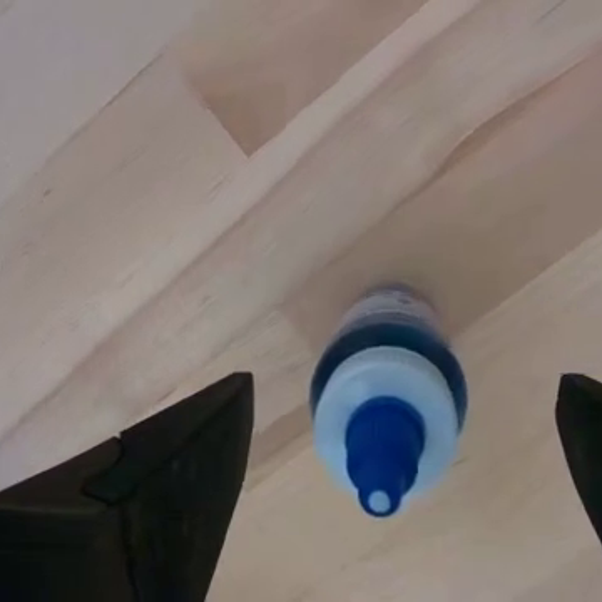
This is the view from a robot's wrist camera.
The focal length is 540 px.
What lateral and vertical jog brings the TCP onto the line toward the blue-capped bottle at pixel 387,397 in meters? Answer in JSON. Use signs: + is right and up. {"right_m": -0.003, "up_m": 0.007}
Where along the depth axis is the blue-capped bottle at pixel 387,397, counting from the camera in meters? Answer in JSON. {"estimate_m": 0.096}
